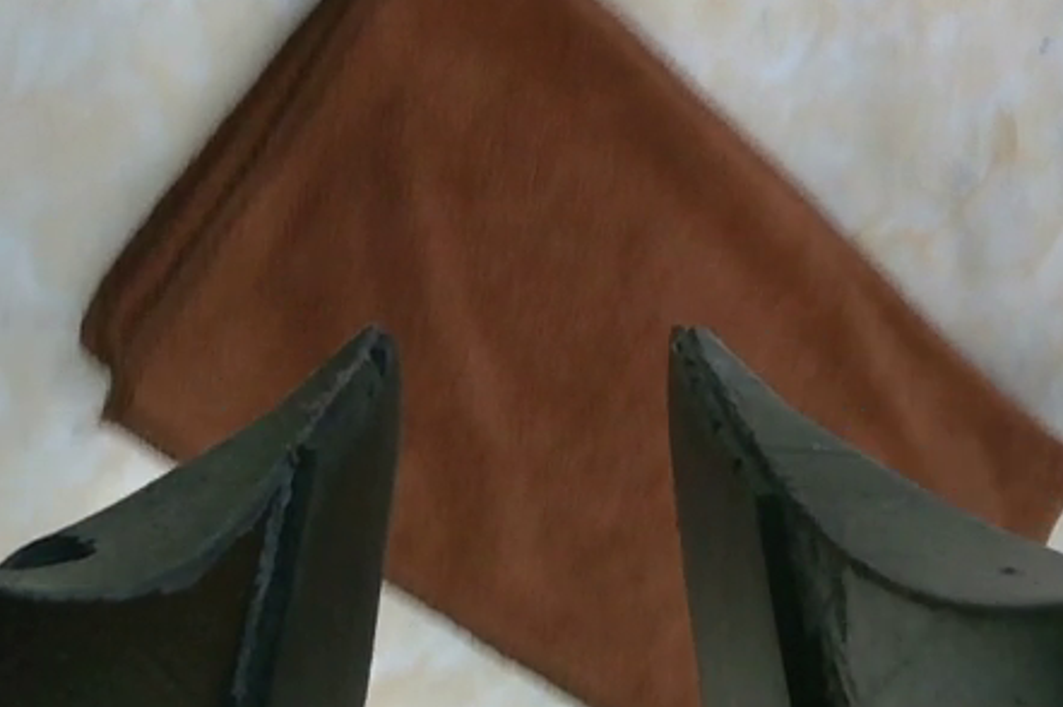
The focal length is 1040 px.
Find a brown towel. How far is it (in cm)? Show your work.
Location: (467, 181)
Endpoints: (392, 578), (771, 169)
Size in the image = √((771 - 392)² + (578 - 169)²) = 558 px
True size ≈ 15.1 cm
Depth = focal length · true size / size in the image = 1040 · 15.1 / 558 = 28.1 cm
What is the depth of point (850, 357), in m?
0.32
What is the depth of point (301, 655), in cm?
8.2
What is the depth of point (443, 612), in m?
0.26
